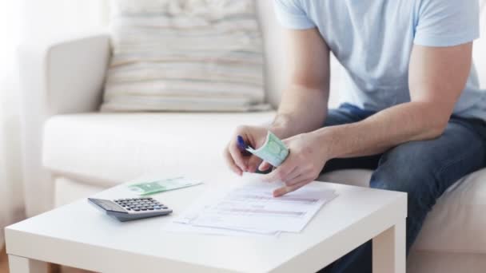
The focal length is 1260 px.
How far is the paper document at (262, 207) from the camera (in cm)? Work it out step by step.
Endpoints: (169, 229), (335, 192)
Actual size ≈ 30.2 cm
Size in the image = √((335 - 169)² + (229 - 192)²) = 170 px
Distance = focal length × actual size / size in the image = 1260 × 30.2 / 170 = 223.8 cm
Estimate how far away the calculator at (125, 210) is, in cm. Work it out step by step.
Endpoints: (88, 198), (172, 211)
Actual size ≈ 15.2 cm
Size in the image = √((172 - 88)² + (211 - 198)²) = 85 px
Distance = focal length × actual size / size in the image = 1260 × 15.2 / 85 = 225.3 cm
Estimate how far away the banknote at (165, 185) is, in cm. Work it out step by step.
Endpoints: (130, 190), (199, 180)
Actual size ≈ 13.4 cm
Size in the image = √((199 - 130)² + (190 - 180)²) = 70 px
Distance = focal length × actual size / size in the image = 1260 × 13.4 / 70 = 241.2 cm
